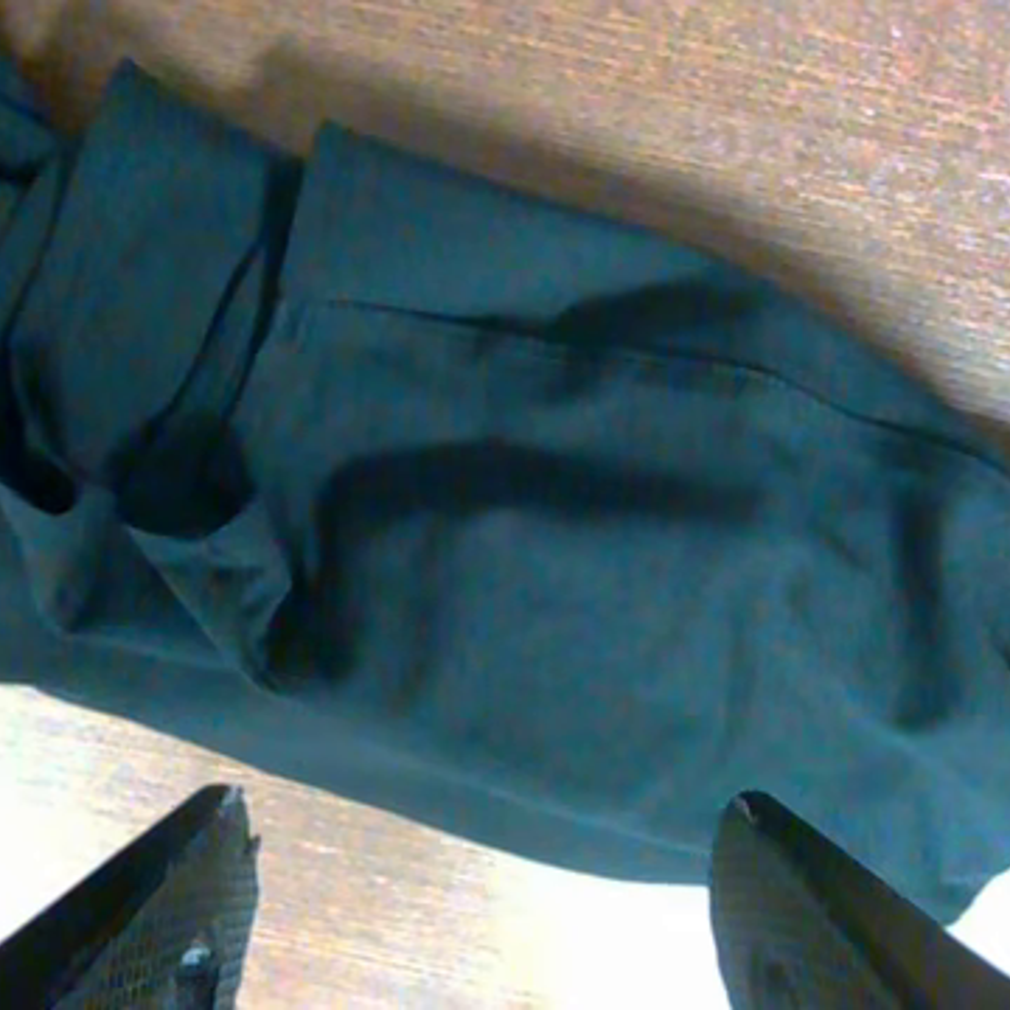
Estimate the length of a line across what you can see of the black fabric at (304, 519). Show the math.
Actual span: about 16.5 cm
Edges: (229, 753), (420, 160)
Apparent span = sqrt((420 - 229)^2 + (753 - 160)^2) = 623 px
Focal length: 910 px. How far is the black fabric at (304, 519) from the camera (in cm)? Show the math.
Depth = focal length * actual span / apparent span = 910 * 16.5 / 623 = 24.1 cm
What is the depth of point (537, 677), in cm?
23.5
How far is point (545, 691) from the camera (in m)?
0.24
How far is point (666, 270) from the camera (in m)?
0.22
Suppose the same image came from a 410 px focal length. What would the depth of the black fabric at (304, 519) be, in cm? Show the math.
Depth = focal length * actual span / apparent span = 410 * 16.5 / 623 = 10.9 cm
